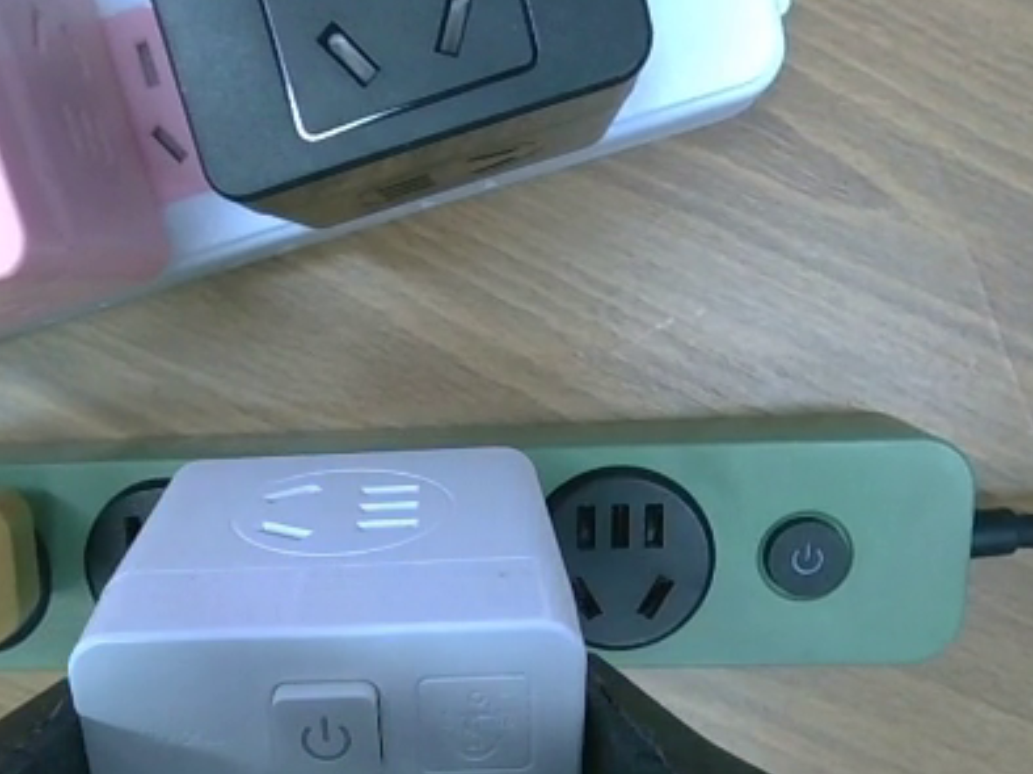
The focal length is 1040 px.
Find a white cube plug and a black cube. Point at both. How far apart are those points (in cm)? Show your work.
White cube plug: at (334, 709), depth ~ 11.5 cm
Black cube: at (378, 27), depth ~ 12.6 cm
Gap across the image ~ 8.2 cm
Depth gap = 12.6 - 11.5 = 1.1 cm
Total distance = sqrt(gap across the image**2 + depth gap**2) = sqrt(8.2**2 + 1.1**2) = 8.3 cm
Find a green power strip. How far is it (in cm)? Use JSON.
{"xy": [850, 554], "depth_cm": 19.9}
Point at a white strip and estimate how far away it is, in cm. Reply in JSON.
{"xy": [693, 64], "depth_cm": 17.8}
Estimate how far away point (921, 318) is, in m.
0.21
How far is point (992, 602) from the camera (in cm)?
22.5
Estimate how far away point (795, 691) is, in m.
0.23
